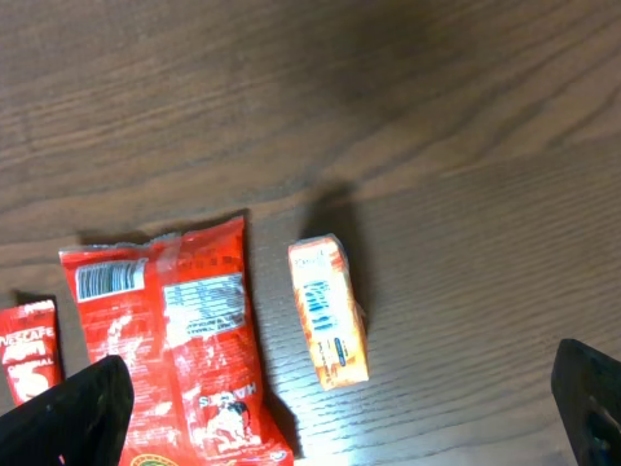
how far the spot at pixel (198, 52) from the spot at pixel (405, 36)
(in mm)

129mm

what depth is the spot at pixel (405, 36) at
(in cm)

25.4cm

